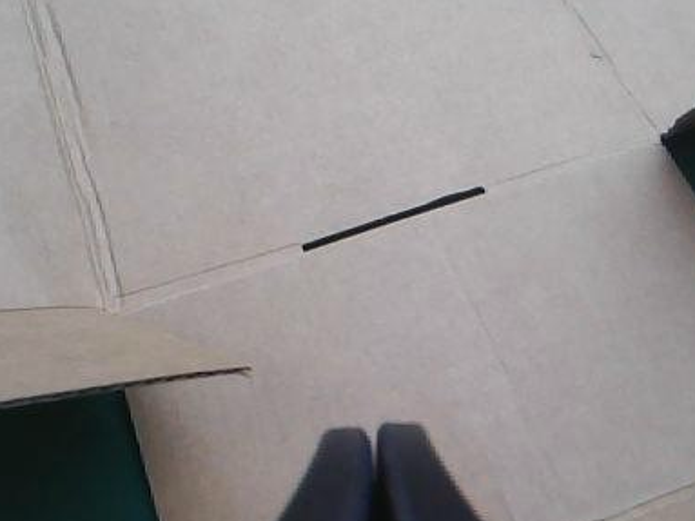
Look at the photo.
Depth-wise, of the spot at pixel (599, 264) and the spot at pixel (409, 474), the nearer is the spot at pixel (409, 474).
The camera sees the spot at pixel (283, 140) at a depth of twenty-nine centimetres.
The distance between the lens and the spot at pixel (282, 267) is twenty-seven centimetres.
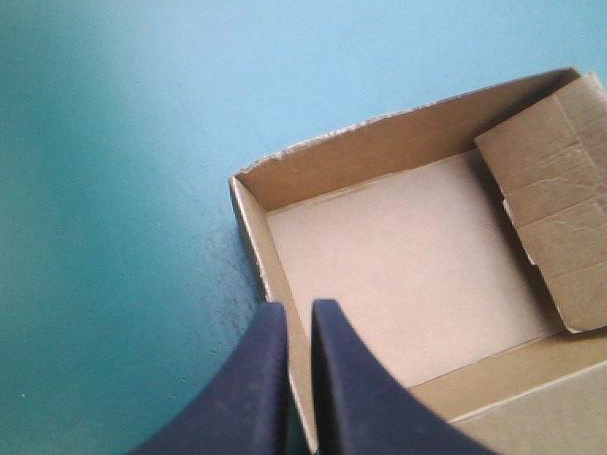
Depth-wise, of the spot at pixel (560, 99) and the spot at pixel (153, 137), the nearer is the spot at pixel (560, 99).
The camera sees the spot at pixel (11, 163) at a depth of forty-four centimetres.
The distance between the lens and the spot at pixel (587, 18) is fifty-three centimetres.
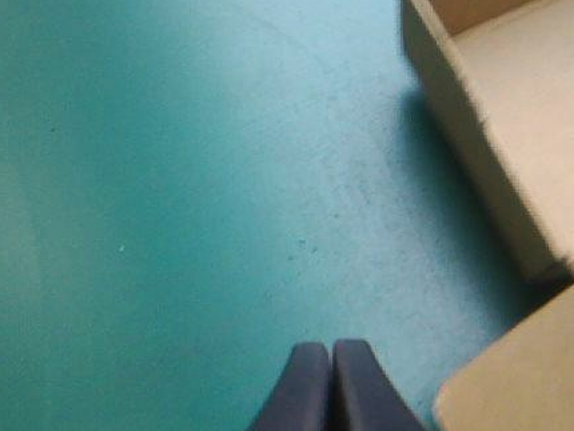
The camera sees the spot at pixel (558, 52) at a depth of forty-six centimetres.
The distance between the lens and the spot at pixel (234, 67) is fifty centimetres.
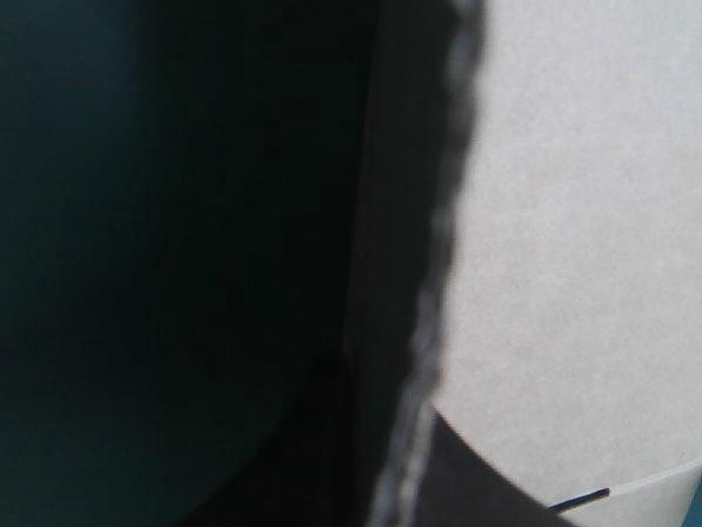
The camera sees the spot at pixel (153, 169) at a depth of eleven centimetres.
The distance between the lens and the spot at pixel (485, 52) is fourteen centimetres.
